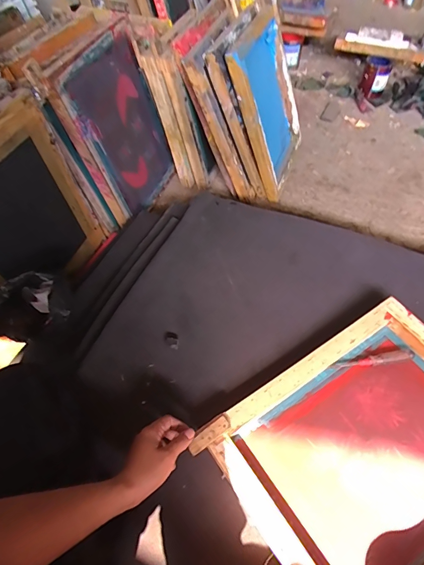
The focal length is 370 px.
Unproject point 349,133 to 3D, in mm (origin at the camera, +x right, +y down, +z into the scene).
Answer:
(516, -558, 1369)

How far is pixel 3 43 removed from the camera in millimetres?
948

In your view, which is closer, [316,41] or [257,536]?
[257,536]

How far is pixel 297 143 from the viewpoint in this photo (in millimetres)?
1307

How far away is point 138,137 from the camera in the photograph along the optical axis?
1.047 metres

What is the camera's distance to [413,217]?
114.3cm

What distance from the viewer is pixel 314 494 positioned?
594mm

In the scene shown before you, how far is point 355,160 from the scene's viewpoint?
1.286 meters

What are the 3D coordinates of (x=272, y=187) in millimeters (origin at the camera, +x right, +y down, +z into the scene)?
(185, -294, 1125)

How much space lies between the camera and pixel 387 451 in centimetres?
62.6

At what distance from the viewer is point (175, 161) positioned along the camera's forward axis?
114.1 centimetres

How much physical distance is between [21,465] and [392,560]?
550 millimetres

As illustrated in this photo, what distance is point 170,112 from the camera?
1.022 meters

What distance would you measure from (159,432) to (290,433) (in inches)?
9.26

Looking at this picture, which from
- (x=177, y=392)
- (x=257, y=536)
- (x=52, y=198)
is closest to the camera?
(x=257, y=536)

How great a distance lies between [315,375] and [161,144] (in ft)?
2.722

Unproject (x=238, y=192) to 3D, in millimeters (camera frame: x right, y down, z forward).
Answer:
(82, -281, 1134)

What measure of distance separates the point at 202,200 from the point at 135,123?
30.3cm

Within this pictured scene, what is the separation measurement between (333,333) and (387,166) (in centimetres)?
84.8

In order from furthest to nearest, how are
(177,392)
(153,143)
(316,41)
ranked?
(316,41)
(153,143)
(177,392)

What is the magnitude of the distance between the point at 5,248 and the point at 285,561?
31.31 inches

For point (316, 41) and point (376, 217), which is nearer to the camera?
point (376, 217)

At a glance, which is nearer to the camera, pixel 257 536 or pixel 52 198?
pixel 257 536
